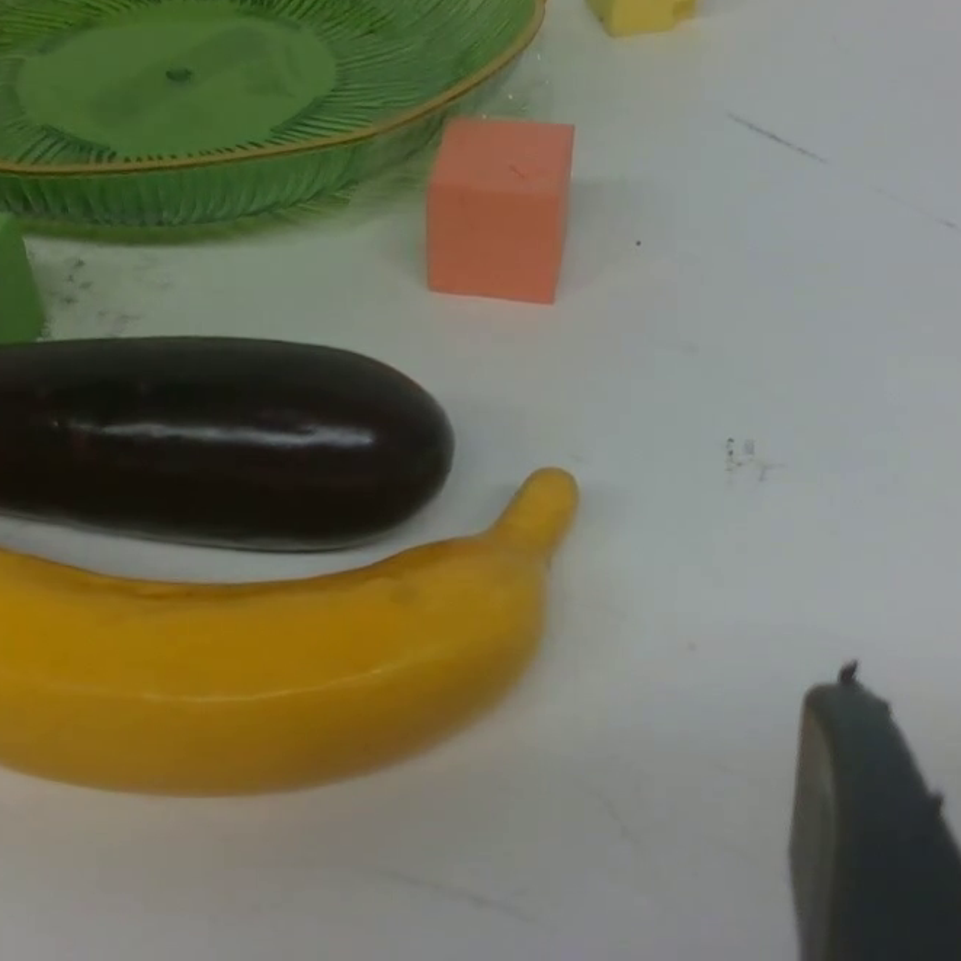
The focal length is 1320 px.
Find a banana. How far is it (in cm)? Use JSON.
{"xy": [95, 641], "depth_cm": 23.4}
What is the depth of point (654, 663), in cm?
27.2
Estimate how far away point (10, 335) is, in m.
0.329
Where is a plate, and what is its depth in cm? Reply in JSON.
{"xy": [170, 74], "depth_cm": 44.7}
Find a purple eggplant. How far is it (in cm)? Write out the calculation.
Pixel: (138, 439)
Opposite edges: (91, 530), (104, 340)
Span in the image = sqrt((104 - 91)^2 + (530 - 340)^2) = 190 px
Actual span ≈ 4.1 cm
Distance = focal length * actual span / span in the image = 1320 * 4.1 / 190 = 28.5 cm
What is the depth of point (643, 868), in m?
0.239
